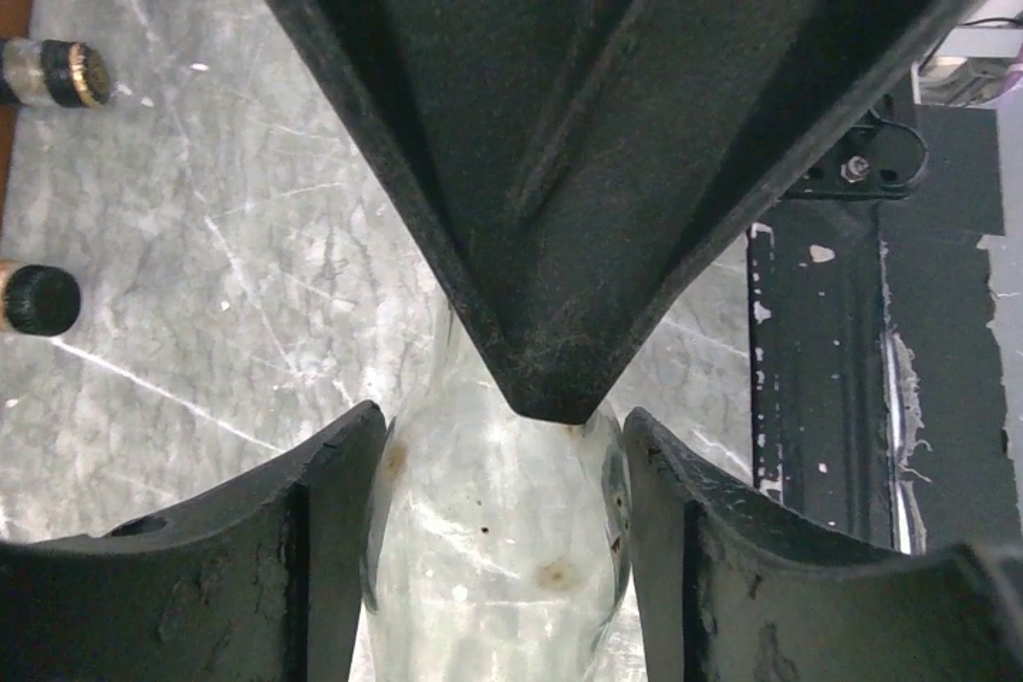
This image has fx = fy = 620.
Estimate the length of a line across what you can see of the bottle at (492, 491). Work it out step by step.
Actual size ~ 5.2 cm
Endpoints: (372, 491), (628, 491)
Size in pixels = 628 - 372 = 256 px
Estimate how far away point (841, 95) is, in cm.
5.6
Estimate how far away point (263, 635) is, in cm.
7.7
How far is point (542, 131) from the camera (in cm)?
6.0
